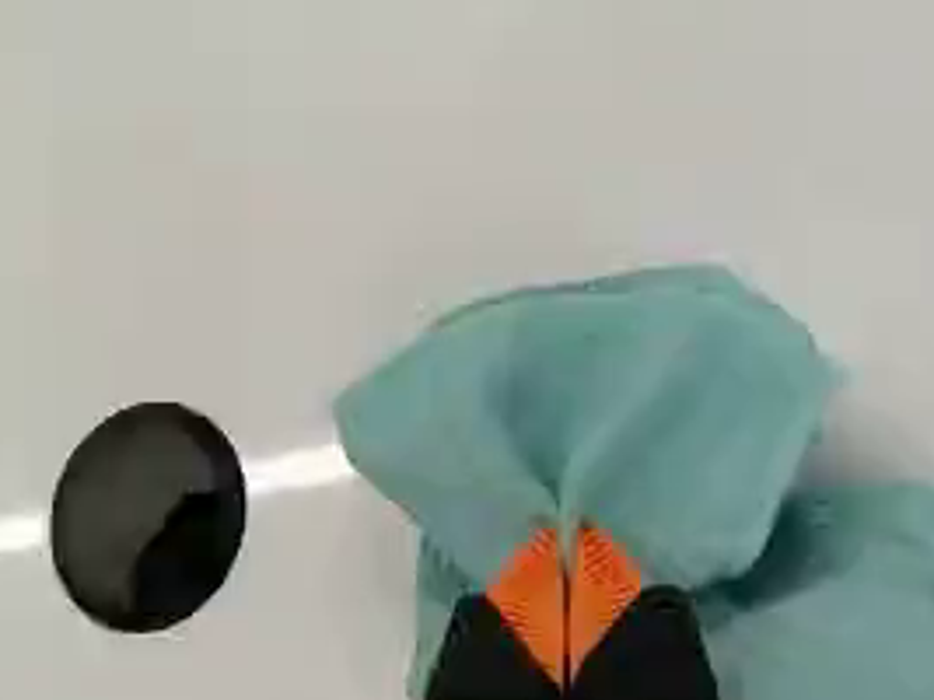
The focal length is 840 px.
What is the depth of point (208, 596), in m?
0.304
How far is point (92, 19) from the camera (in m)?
0.361
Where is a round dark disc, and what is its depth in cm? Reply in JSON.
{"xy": [152, 512], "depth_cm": 31.1}
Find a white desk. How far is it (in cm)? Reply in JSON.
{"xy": [533, 5], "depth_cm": 31.7}
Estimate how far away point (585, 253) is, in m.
0.296
